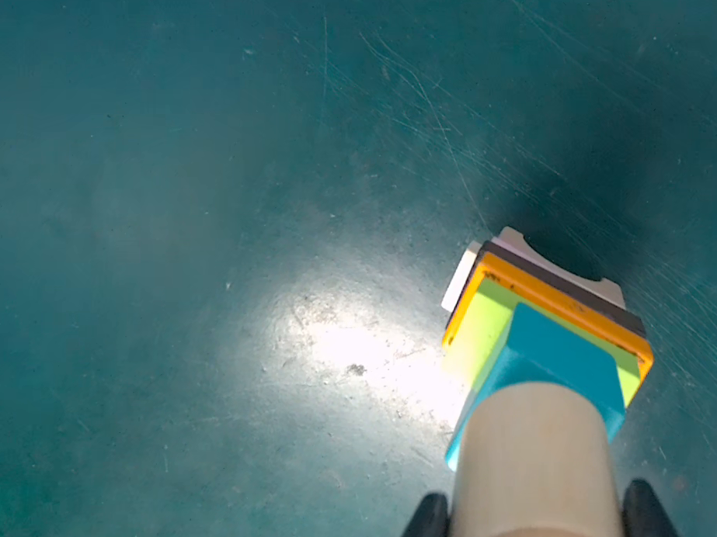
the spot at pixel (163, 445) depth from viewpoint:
336 millimeters
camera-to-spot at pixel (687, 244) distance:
198 millimeters
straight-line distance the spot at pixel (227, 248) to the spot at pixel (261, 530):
149 millimeters
